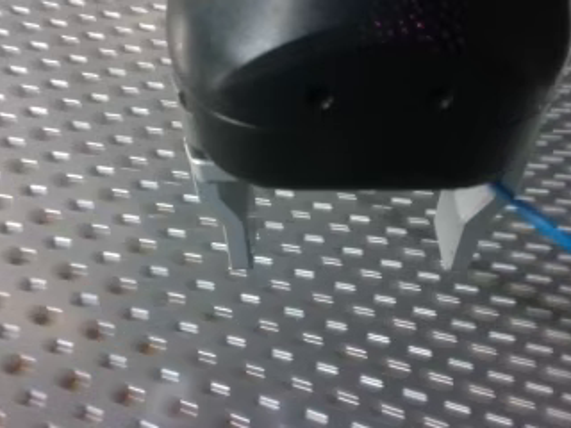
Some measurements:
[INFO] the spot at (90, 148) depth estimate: 25.5 centimetres.
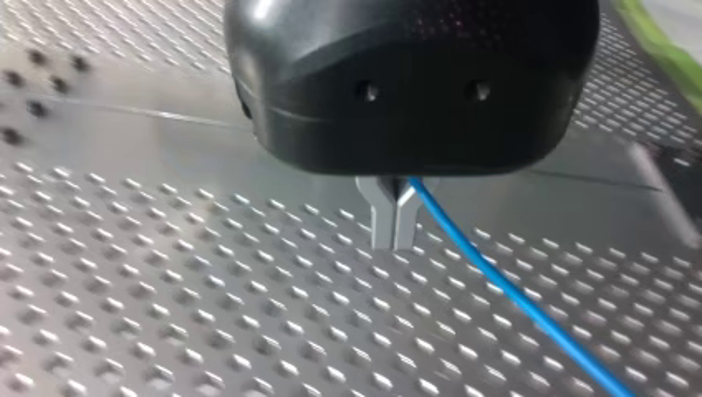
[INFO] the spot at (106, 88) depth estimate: 34.7 centimetres.
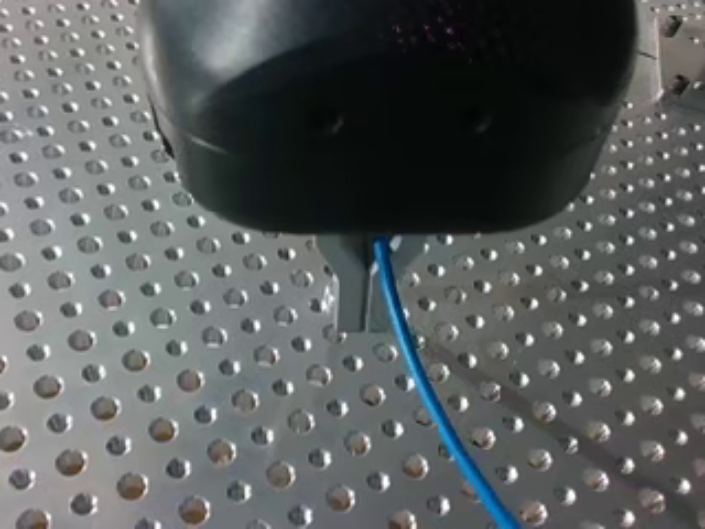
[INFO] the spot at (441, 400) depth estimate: 24.2 centimetres.
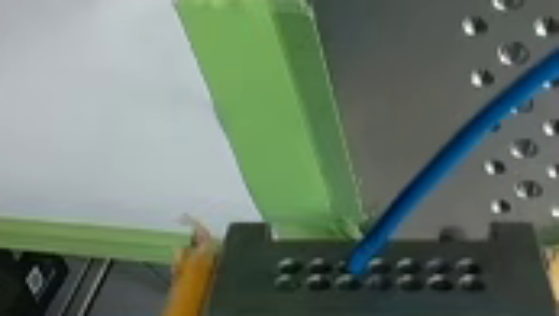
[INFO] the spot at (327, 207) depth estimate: 35.7 centimetres.
